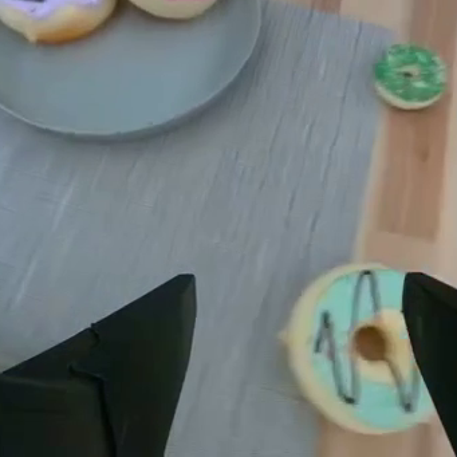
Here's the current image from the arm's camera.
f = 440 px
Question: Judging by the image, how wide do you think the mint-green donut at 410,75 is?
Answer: roughly 0.046 meters

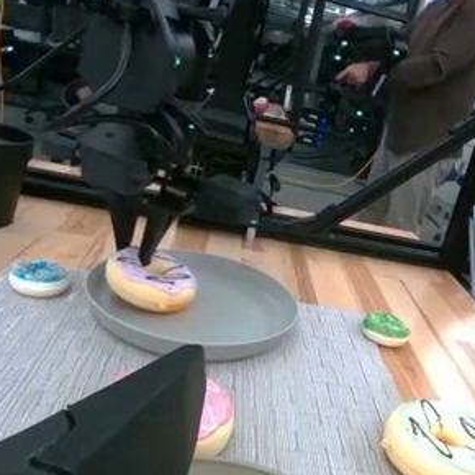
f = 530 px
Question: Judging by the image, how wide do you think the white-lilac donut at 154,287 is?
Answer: roughly 0.079 meters

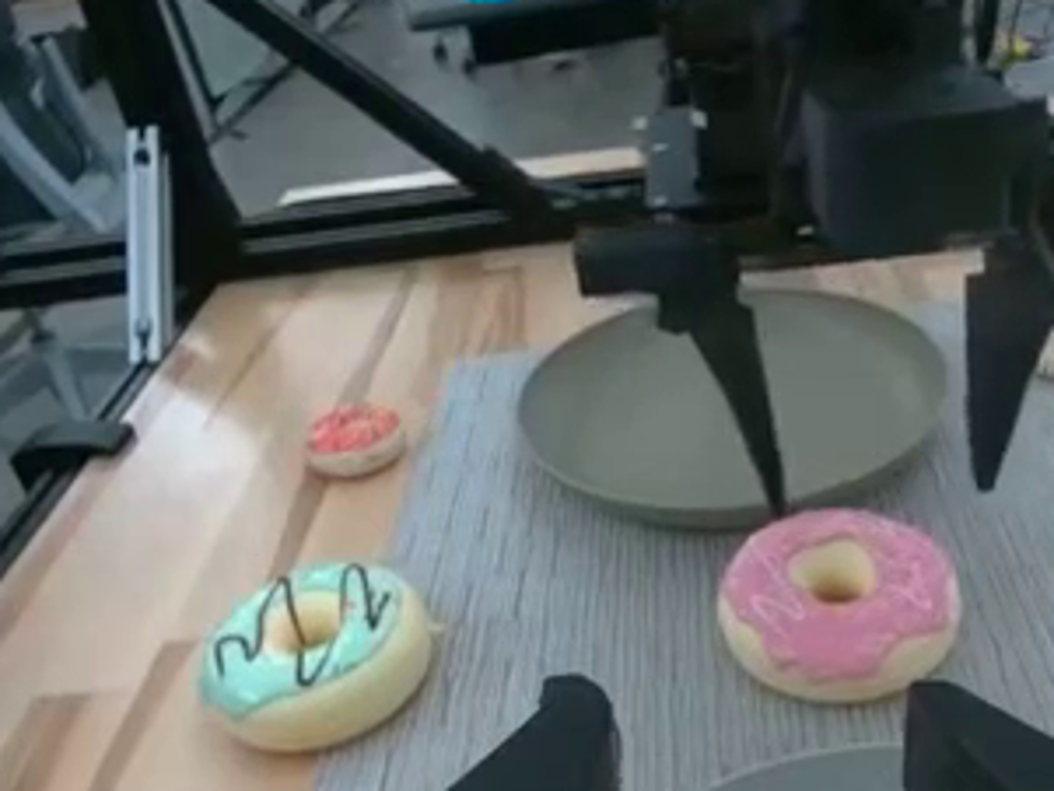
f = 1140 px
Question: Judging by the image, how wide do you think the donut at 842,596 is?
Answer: roughly 0.080 meters

